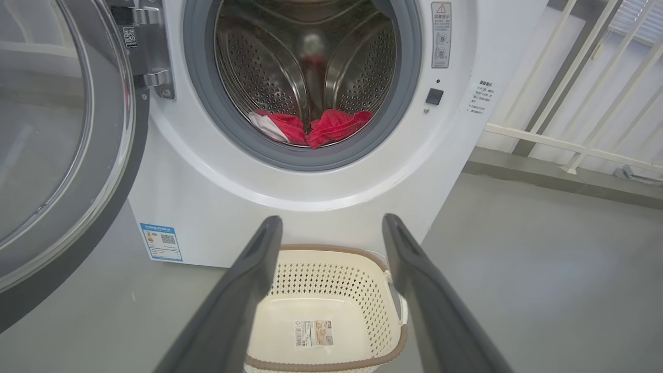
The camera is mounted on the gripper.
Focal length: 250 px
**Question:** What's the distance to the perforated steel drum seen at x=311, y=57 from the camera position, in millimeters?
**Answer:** approximately 572 mm

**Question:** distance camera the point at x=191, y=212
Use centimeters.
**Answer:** approximately 46.1 cm

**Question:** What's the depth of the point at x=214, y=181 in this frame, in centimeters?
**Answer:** approximately 42.4 cm

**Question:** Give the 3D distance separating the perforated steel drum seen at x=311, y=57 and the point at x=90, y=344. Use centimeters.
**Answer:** approximately 68.8 cm

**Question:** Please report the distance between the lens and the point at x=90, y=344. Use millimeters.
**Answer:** approximately 407 mm

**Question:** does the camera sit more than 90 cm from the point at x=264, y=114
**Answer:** no

